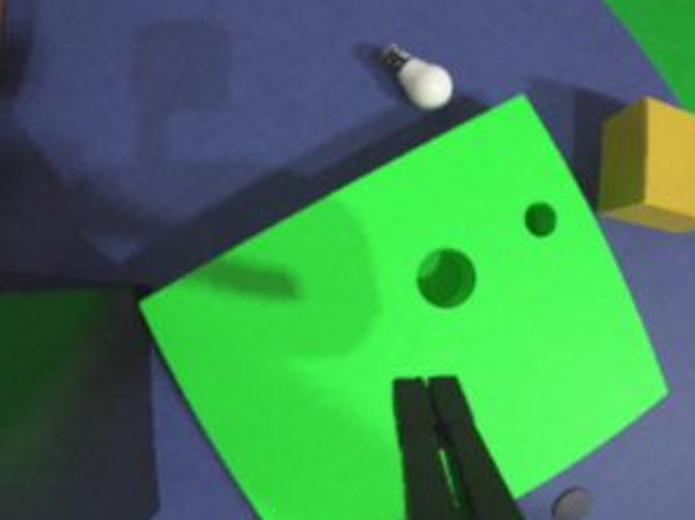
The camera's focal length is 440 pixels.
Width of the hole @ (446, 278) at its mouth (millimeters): 23
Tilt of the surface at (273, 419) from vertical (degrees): 90
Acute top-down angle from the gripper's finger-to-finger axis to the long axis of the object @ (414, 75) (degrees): 45
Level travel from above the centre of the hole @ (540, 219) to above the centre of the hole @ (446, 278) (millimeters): 44
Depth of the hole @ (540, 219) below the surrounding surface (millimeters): 23
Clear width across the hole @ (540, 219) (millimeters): 14
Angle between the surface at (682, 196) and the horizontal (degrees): 1
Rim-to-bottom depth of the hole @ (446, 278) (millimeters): 26
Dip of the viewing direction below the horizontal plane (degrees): 87
